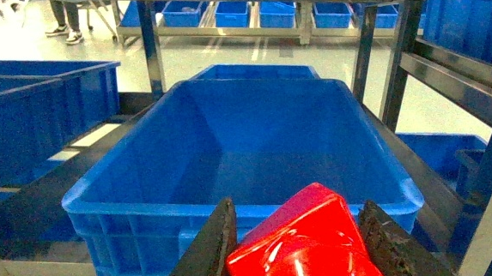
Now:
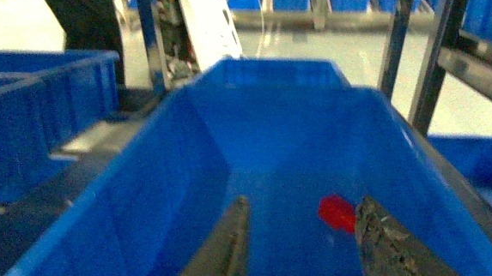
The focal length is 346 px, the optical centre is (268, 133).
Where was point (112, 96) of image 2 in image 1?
[115, 100]
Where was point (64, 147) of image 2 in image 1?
[73, 144]
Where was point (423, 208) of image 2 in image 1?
[365, 155]
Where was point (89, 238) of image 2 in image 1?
[123, 173]
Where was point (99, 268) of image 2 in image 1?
[129, 197]
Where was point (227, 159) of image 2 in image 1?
[219, 144]
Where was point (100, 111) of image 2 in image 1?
[105, 113]
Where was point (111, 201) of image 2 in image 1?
[135, 152]
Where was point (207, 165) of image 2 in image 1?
[203, 148]
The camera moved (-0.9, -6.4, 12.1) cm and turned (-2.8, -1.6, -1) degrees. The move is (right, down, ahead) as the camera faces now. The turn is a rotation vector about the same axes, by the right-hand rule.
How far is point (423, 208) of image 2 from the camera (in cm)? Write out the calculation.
Match in image 1: (365, 155)
Lens distortion: small
Without the rotation = (365, 155) rotated by (2.8, 1.6, 1) degrees = (375, 140)
Shift in y = 140 - 208 = -68 px
Pixels from centre = 140 - 133 = 7 px
Depth = (focal length · move down - pixels from centre · move ahead) / shift = (346 · (-6.4) - 7 · 12.1) / (-68) = (-2214.4 - 84.7) / (-68) = -2299.1 / (-68) = 33.8 cm
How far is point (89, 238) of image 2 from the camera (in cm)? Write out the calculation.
Match in image 1: (123, 173)
Lens distortion: small
Without the rotation = (123, 173) rotated by (2.8, 1.6, 1) degrees = (134, 153)
Shift in y = 153 - 238 = -85 px
Pixels from centre = 153 - 133 = 20 px
Depth = (focal length · move down - pixels from centre · move ahead) / shift = (346 · (-6.4) - 20 · 12.1) / (-85) = (-2214.4 - 242) / (-85) = -2456.4 / (-85) = 28.9 cm
